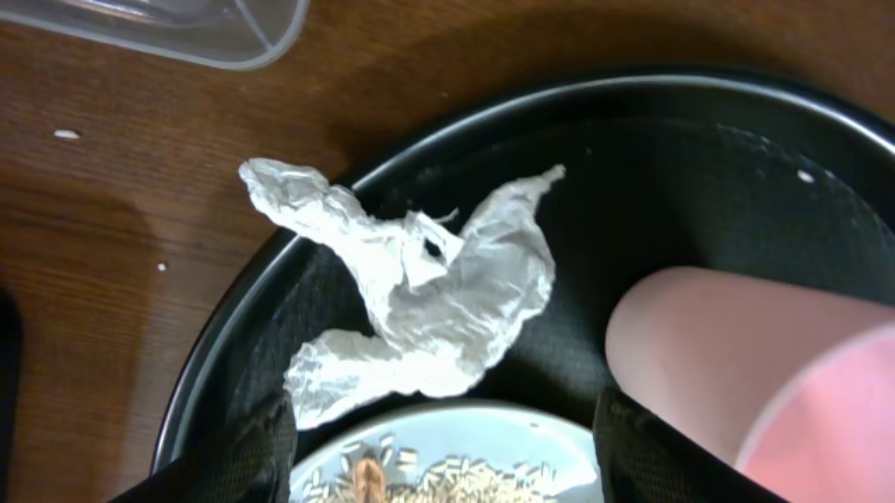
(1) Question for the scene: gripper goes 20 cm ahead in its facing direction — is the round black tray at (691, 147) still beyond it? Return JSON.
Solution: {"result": false}
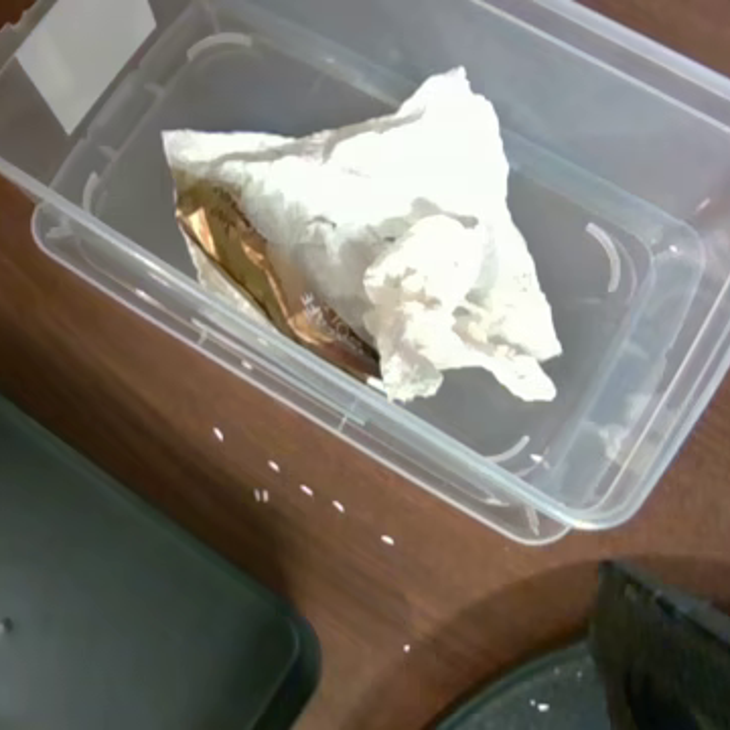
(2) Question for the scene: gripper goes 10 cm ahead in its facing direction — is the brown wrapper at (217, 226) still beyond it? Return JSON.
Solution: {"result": true}
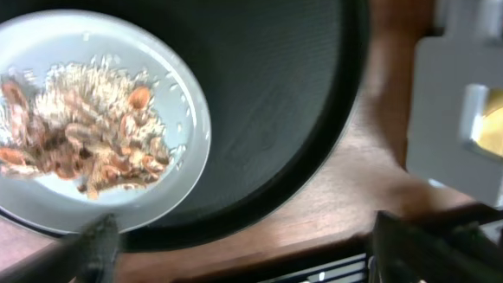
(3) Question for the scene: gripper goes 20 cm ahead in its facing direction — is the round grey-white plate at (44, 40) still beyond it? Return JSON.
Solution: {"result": false}
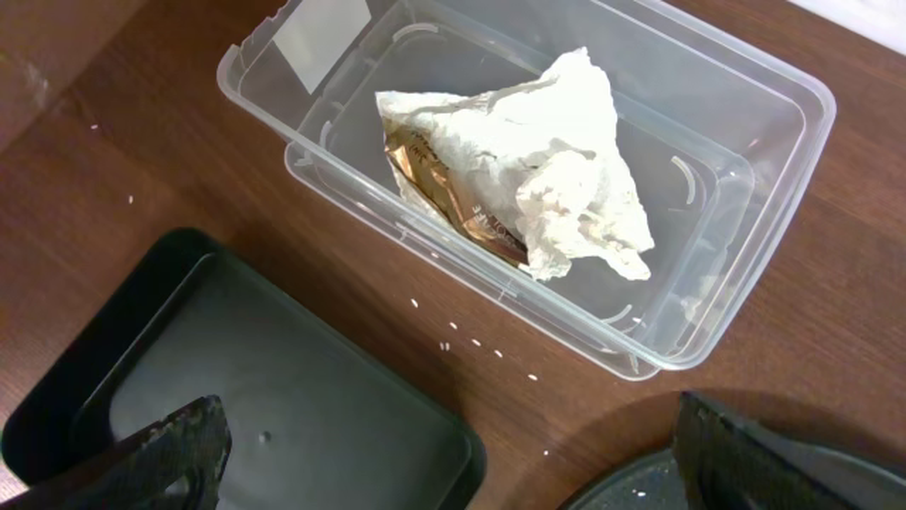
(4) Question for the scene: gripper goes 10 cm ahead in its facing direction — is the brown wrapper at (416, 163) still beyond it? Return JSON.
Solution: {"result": true}
